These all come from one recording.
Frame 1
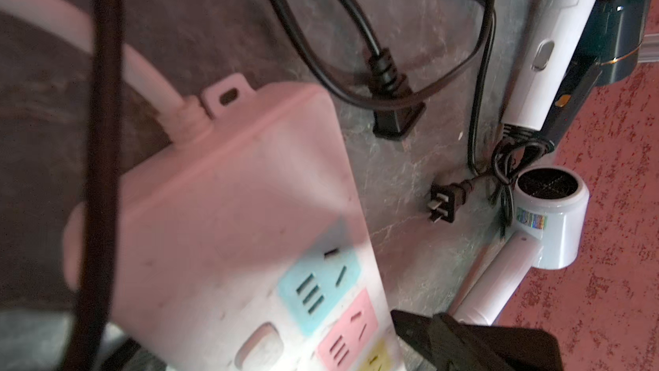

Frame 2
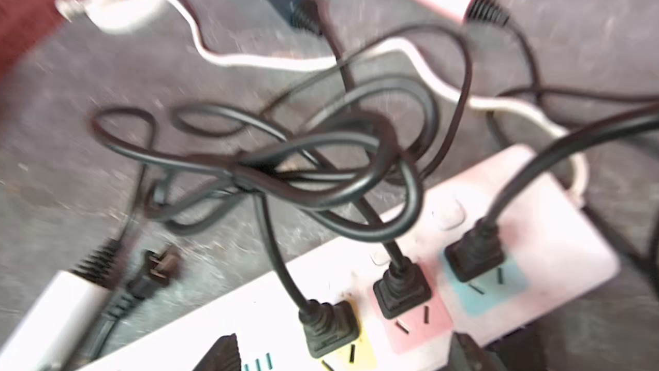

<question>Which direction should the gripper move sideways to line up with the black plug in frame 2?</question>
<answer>right</answer>
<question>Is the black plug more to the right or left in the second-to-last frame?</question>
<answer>right</answer>
